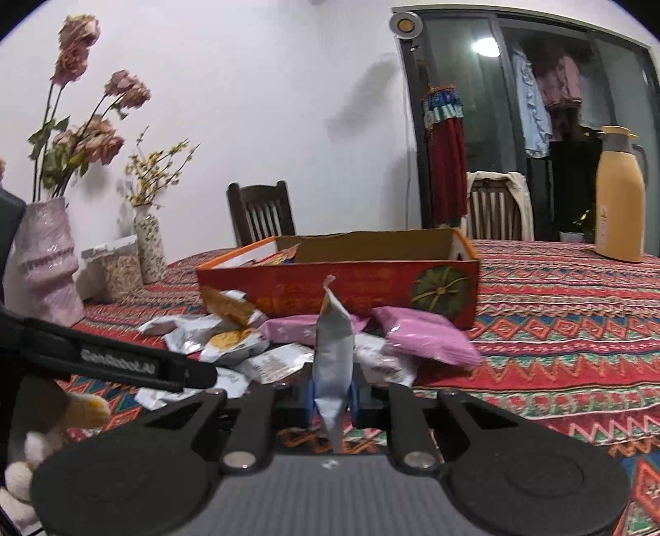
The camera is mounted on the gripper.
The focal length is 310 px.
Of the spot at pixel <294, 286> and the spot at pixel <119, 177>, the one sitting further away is the spot at pixel <119, 177>.
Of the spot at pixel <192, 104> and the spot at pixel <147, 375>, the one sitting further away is the spot at pixel <192, 104>.
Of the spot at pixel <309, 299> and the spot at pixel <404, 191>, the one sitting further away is the spot at pixel <404, 191>.
